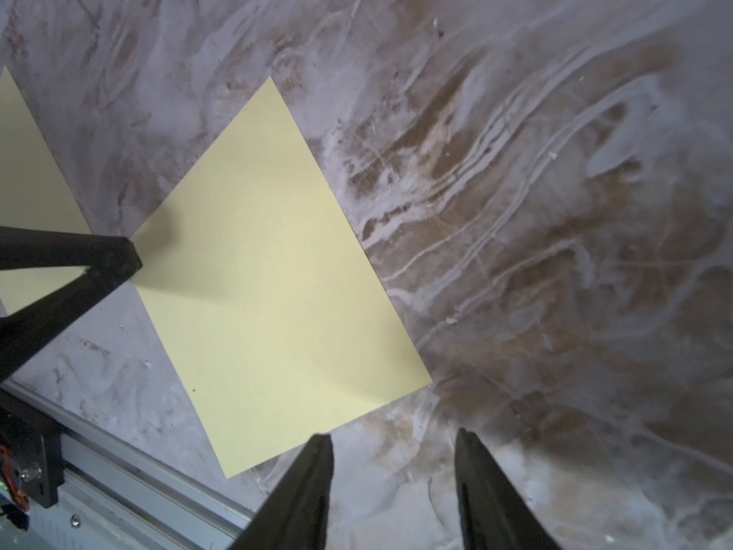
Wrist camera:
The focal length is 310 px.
Operator here: in the gripper camera, should I jog up or down to aim at the whole sheet located at column 270, row 285? Answer in a sentence.
=> Shift up.
How far should the hand move laterally to line up with the whole sheet located at column 270, row 285 in cm? Round it. Tell me briefly.
=> Best guess: 6 cm left.
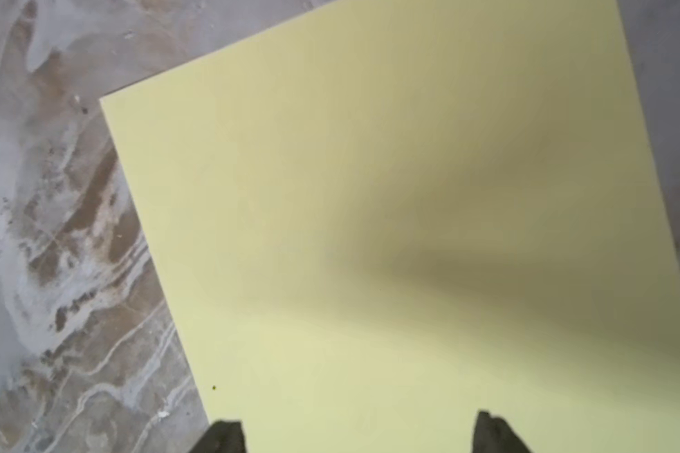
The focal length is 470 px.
Operator here: in the gripper camera, should I jog up or down to aim at the paper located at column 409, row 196? Answer in a sentence.
=> Shift up.
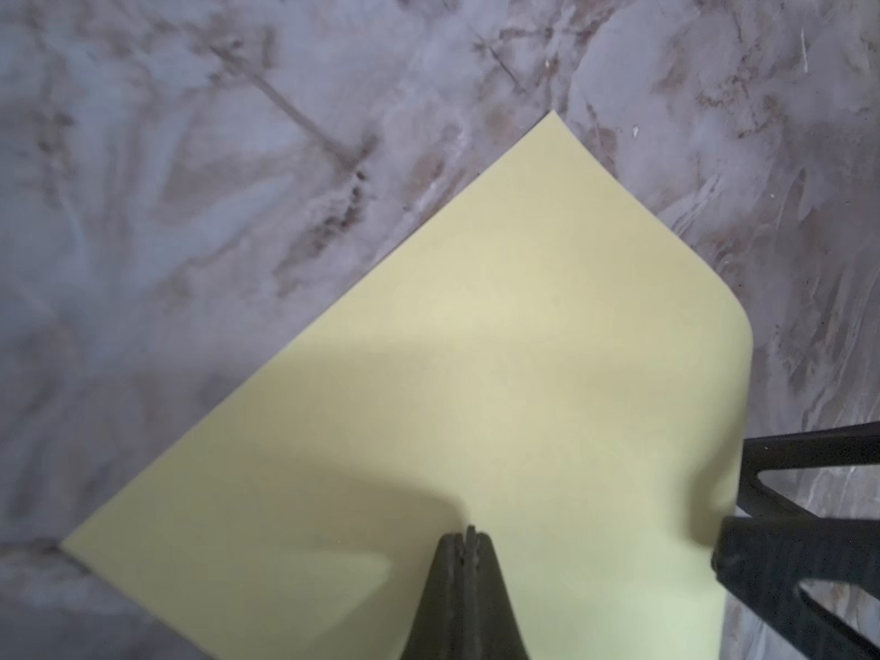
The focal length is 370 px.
Operator here: in the gripper camera, should I jog up or down to aim at the sheet located at column 516, row 344? Answer in a sentence.
=> Shift up.
